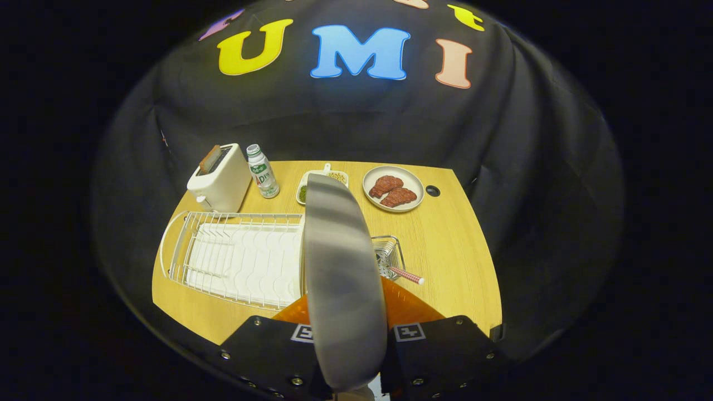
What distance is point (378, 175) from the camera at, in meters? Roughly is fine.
0.63 m.
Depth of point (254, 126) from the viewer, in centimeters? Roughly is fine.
60 cm.
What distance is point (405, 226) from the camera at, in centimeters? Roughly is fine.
51 cm.
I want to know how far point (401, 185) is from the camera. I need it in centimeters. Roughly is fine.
61 cm.
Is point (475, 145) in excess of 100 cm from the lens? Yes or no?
No.
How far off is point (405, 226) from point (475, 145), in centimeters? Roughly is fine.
65 cm.
